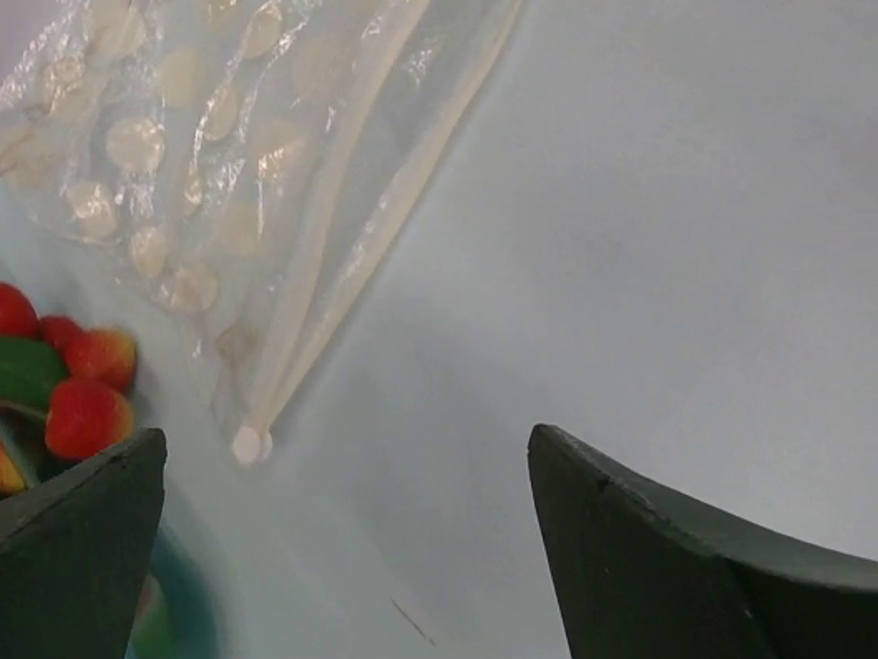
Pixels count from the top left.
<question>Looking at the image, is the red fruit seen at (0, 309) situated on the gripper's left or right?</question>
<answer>left</answer>
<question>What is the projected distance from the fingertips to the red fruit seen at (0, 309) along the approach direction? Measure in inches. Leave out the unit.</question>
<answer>5.8</answer>
